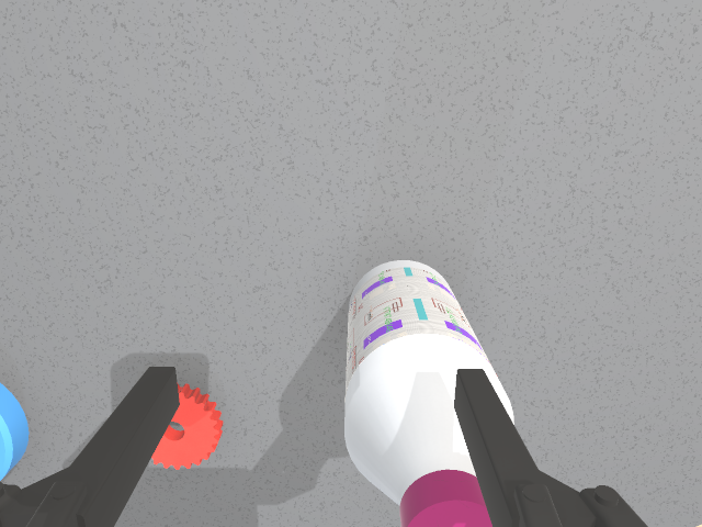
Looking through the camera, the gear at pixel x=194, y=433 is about 0.337 meters away.
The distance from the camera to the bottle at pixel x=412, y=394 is 0.183 meters.
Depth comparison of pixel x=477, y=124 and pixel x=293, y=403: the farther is pixel x=293, y=403.
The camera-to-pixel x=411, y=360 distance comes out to 0.192 meters.
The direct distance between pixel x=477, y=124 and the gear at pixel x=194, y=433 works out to 0.262 meters.
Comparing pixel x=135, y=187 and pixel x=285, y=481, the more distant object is pixel x=285, y=481.
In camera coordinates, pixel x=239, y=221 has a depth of 0.308 meters.
